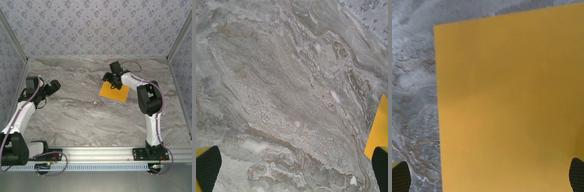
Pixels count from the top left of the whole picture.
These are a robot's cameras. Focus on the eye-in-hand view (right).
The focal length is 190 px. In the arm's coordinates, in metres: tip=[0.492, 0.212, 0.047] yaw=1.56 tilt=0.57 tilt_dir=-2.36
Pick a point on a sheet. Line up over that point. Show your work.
Sheet: at (534, 102)
Going straight down, the gripper lands at: (506, 152)
Gap right in the image ≈ 0.018 m
Gap up in the image ≈ 0.031 m
Image right, in the arm's axes = (cos(yaw), sin(yaw)) = (cos(1.56), sin(1.56)) = (0.011, 1.000)
Image up, in the arm's axes = (-sin(yaw), cos(yaw)) = (-1.000, 0.011)
Move = gap right × image right + gap up × image up = 0.018 × (0.011, 1.000) + 0.031 × (-1.000, 0.011) = (-0.031, 0.018) m
Goal = tip + move = (0.492, 0.212) + (-0.031, 0.018) = (0.461, 0.230) m
Length of the move = √((-0.031)² + 0.018²) = 0.036 m
Lined up before moving (within 0.02 m)? 0.036 ≥ 0.02, so no
